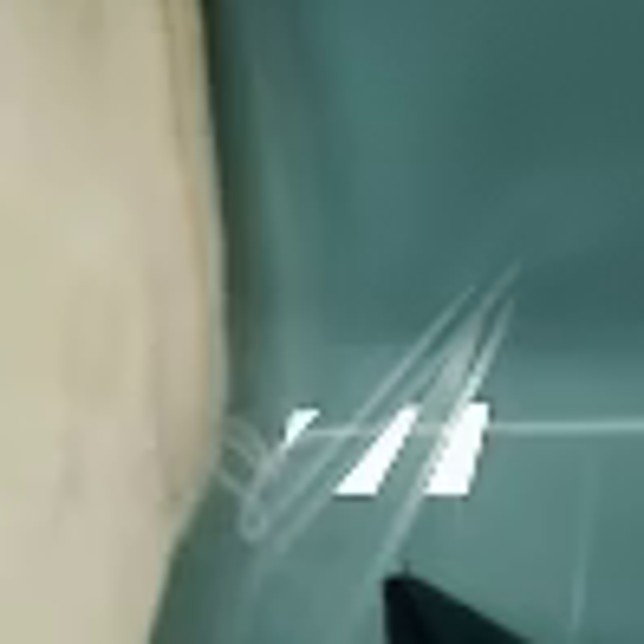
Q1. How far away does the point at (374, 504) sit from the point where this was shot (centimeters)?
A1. roughly 20.7 cm

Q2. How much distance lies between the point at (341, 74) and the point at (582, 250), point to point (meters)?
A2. roughly 0.033 m

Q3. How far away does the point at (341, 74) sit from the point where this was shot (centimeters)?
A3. roughly 17.2 cm

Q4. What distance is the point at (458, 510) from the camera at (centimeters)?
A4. roughly 20.0 cm

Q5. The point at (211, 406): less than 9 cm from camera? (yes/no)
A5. no

